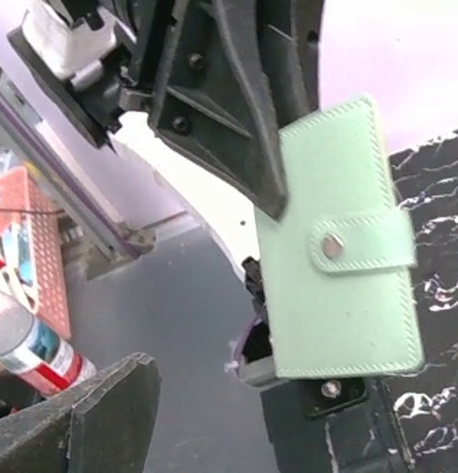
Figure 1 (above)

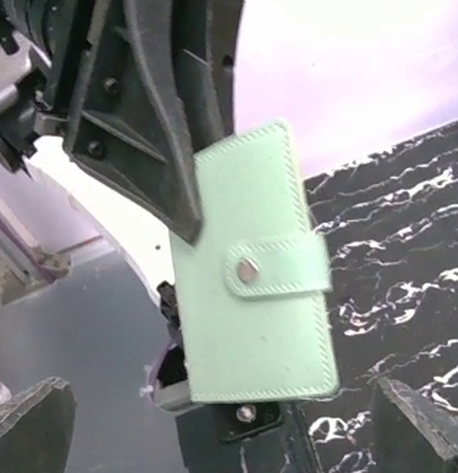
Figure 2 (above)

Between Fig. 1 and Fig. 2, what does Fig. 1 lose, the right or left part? Right
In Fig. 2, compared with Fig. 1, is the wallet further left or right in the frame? Left
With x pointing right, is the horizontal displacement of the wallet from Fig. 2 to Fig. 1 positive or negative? Positive
